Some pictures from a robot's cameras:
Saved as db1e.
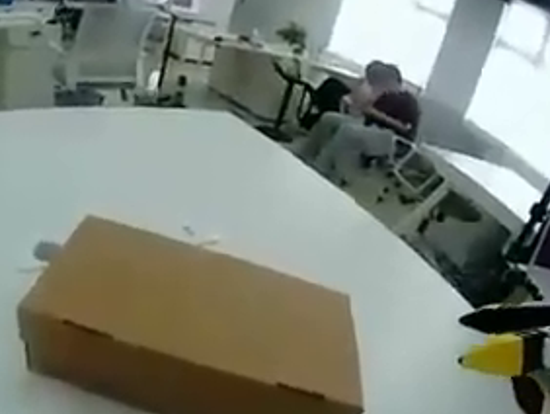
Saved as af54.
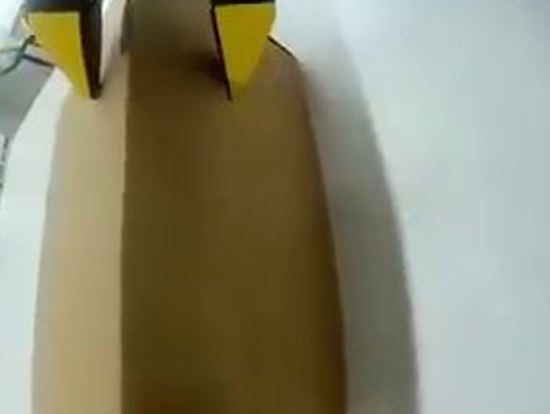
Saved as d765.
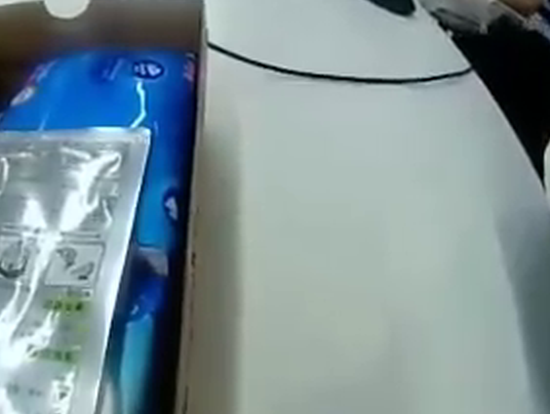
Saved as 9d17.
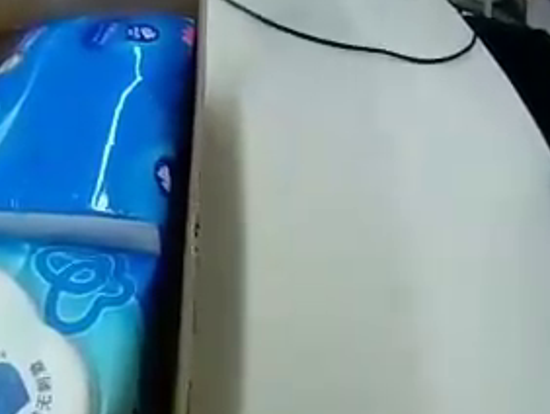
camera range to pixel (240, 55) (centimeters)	28
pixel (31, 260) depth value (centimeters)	11
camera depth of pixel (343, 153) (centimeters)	24
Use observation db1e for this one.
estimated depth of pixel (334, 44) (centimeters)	580
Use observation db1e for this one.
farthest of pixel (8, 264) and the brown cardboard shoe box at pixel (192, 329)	pixel (8, 264)
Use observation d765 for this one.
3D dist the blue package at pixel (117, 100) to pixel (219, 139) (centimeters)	9
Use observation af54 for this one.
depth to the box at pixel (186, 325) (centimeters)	11
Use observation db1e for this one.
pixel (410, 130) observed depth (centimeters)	323
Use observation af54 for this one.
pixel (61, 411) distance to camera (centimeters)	11
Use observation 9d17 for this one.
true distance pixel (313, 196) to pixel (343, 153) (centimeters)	4
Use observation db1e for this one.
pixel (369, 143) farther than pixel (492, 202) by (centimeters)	141
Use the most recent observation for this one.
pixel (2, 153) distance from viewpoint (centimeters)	12
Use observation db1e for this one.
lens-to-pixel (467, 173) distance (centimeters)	212
